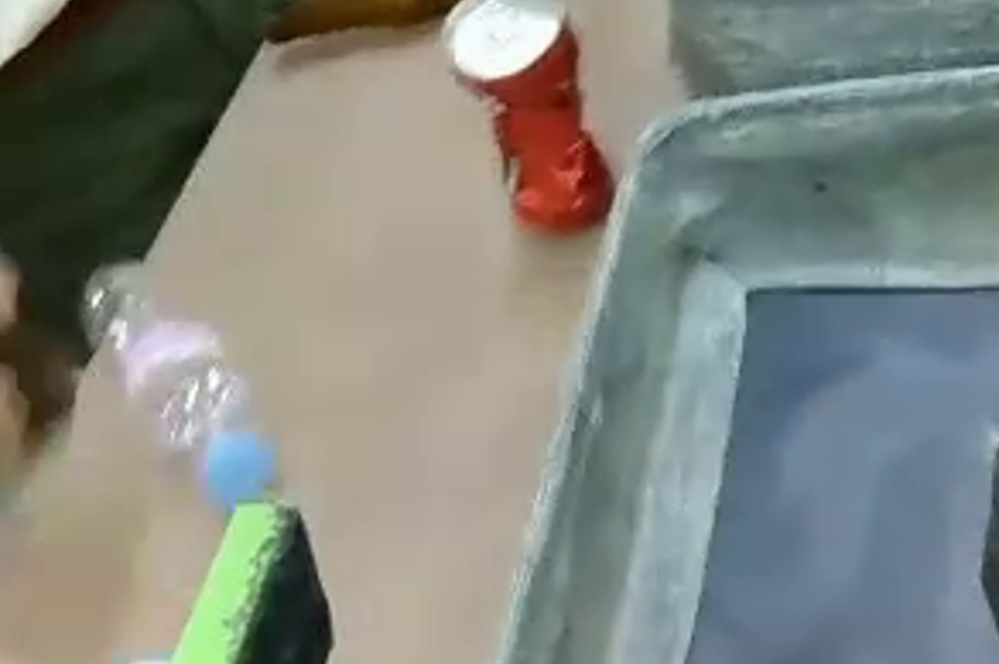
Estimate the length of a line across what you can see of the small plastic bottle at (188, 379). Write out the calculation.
Actual size ≈ 4.6 cm
Endpoints: (140, 413), (222, 357)
Apparent size = √((222 − 140)² + (413 − 357)²) = 99 px
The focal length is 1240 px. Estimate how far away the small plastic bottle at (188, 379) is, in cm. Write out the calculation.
Distance from the camera = focal length × actual size / apparent size = 1240 × 4.6 / 99 = 57.6 cm
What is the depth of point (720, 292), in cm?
50.4
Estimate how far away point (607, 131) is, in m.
0.62
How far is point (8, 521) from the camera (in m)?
0.59
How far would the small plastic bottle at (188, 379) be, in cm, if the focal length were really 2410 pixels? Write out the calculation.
Distance from the camera = focal length × actual size / apparent size = 2410 × 4.6 / 99 = 112.0 cm
